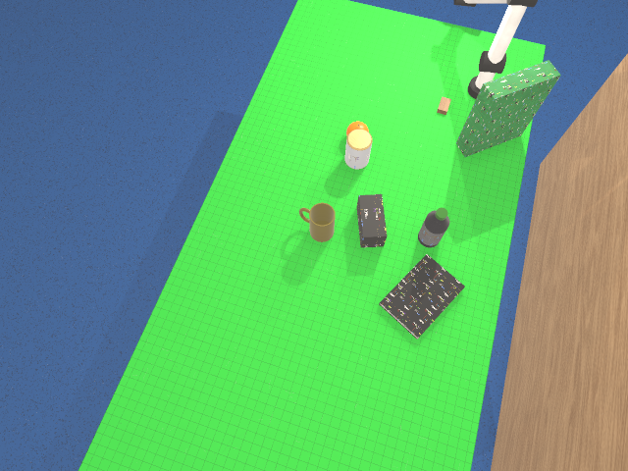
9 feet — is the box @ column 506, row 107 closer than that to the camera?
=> Yep
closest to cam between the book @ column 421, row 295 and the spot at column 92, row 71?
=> The book @ column 421, row 295
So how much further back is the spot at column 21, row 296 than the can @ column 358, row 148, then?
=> 2.1 feet
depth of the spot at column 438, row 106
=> 5.1 feet
